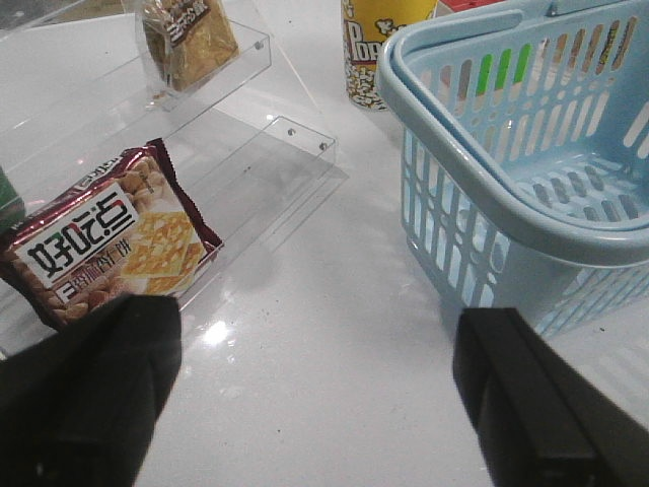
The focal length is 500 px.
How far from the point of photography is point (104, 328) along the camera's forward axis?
0.09 meters

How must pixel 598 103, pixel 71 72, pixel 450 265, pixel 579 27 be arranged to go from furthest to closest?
pixel 71 72 > pixel 598 103 > pixel 579 27 > pixel 450 265

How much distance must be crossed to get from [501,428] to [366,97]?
0.56 meters

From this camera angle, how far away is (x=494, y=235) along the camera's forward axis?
30.7 cm

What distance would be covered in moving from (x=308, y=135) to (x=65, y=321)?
33.1 centimetres

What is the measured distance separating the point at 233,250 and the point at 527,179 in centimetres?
30.8

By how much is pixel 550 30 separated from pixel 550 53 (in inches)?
0.83

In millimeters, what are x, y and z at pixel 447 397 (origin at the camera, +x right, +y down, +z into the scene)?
(92, 133, 378)

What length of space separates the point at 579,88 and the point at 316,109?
291 mm

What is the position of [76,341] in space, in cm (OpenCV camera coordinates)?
(-4.3, 2.1, 8.6)

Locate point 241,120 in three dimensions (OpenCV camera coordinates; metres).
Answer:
(-0.103, -0.124, 0.612)

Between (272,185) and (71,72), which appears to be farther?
(71,72)

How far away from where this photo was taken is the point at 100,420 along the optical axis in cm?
7.2

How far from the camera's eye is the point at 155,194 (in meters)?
0.39

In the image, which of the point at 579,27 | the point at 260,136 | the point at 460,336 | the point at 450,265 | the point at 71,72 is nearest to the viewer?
the point at 460,336

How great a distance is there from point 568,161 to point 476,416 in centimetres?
50.3

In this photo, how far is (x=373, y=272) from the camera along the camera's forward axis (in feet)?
1.50

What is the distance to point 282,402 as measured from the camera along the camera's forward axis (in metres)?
0.38

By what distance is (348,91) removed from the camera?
0.63 m

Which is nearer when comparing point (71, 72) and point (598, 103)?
point (598, 103)

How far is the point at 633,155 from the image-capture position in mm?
512

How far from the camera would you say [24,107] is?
640 mm

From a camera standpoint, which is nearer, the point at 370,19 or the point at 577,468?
the point at 577,468
